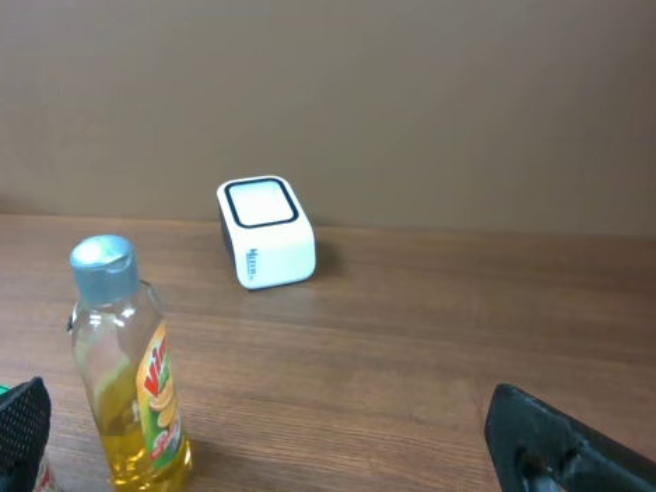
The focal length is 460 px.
Which is further into the scene, the white barcode scanner near (267, 231) or the bottle near (119, 330)?
The white barcode scanner.

Is the white barcode scanner near (267, 231)'s width under 15 cm?
Yes.

